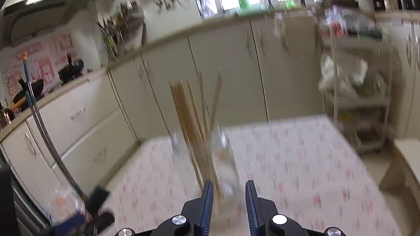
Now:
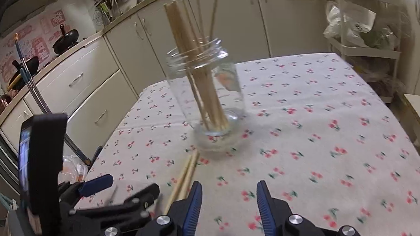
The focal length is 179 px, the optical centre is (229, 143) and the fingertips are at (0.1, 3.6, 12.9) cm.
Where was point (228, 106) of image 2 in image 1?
[225, 182]
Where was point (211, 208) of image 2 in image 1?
out of view
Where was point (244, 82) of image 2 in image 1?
[240, 155]
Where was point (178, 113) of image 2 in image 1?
[179, 182]
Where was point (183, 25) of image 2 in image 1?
[188, 112]
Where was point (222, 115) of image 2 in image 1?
[219, 190]
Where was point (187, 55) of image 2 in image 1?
[191, 142]
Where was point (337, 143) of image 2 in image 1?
[319, 217]
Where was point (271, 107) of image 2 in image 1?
[263, 182]
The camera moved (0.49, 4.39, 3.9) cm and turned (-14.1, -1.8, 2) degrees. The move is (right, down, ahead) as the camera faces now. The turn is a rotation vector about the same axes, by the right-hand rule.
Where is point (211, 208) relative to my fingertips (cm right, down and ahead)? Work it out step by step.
Same point in image 1: out of view, so can't triangulate
Estimated depth ≈ 16.4 cm
Right of the camera ≈ -1.8 cm
Down from the camera ≈ 6.3 cm
Offset = (right, down, depth) - fingertips = (-1.8, 6.3, 16.4) - (0.1, 3.6, 12.9) = (-1.9, 2.7, 3.5) cm
Would closing now pinch that exact spot? no
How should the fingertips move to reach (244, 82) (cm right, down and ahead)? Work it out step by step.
Same point in image 1: (240, 155)
Lens distortion: too large to triangulate
Estimated depth ≈ 31.9 cm
Right of the camera ≈ 2.8 cm
Down from the camera ≈ -11.3 cm
Offset = (right, down, depth) - fingertips = (2.8, -11.3, 31.9) - (0.1, 3.6, 12.9) = (2.7, -14.9, 19.0) cm
Would closing now pinch that exact spot? no
